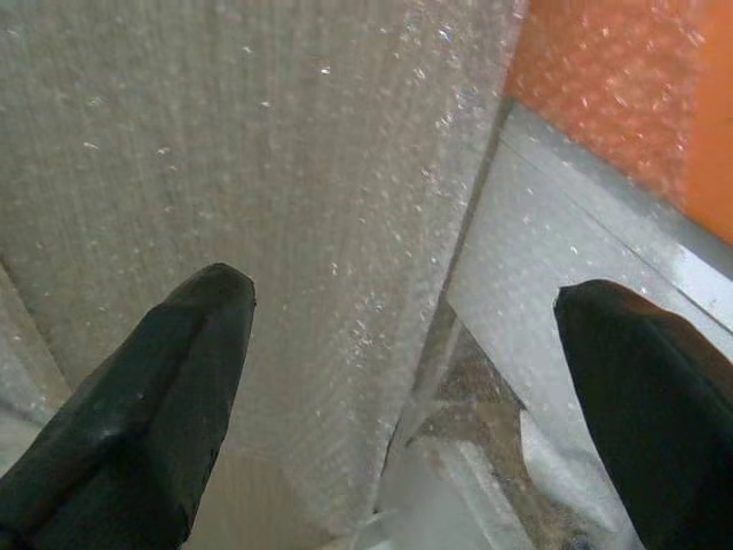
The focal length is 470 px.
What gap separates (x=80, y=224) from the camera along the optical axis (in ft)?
0.495

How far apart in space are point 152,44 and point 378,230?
10.5 cm

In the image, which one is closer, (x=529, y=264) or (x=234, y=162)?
(x=234, y=162)

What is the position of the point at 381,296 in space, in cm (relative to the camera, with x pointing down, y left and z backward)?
(1.2, -0.8, -21.7)

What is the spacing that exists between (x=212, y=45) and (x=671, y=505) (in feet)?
0.457

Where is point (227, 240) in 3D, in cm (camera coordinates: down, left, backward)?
(-1.1, 5.1, -17.0)

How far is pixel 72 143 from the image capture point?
134 millimetres

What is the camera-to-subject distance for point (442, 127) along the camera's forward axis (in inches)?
6.74

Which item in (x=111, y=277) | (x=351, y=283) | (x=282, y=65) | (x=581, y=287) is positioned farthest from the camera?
(x=351, y=283)

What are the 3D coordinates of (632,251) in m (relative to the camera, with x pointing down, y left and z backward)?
(-0.008, -0.123, -0.212)

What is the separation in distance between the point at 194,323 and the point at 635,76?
18.6 centimetres

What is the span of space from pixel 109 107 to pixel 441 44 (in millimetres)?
103

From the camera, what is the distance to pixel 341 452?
299mm

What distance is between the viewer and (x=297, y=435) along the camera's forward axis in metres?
0.281

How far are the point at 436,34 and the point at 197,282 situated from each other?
11.4cm

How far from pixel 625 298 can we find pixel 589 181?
5.91 inches

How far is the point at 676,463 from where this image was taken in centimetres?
6.6

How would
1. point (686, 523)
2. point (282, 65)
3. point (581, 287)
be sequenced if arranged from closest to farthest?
point (686, 523) < point (581, 287) < point (282, 65)

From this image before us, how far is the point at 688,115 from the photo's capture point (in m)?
0.167

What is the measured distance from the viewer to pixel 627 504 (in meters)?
0.077

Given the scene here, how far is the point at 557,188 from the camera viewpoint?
228 mm

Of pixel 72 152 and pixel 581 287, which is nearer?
pixel 581 287

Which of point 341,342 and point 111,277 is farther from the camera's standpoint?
point 341,342
